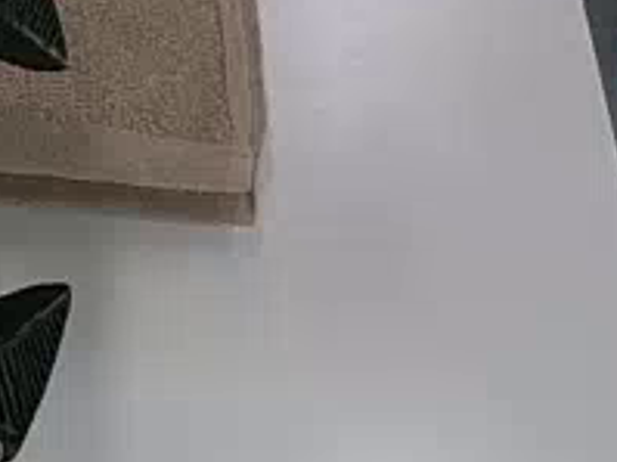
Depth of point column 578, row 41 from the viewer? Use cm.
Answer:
Somewhere near 38.5 centimetres.
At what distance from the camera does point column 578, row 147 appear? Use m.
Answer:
Its depth is about 0.361 metres.
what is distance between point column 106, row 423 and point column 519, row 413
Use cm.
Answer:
roughly 17.6 centimetres
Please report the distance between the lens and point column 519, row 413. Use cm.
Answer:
29.9 centimetres or so.
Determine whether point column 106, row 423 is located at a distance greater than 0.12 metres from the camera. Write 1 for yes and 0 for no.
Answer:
1
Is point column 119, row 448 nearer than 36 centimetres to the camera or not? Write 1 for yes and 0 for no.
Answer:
1
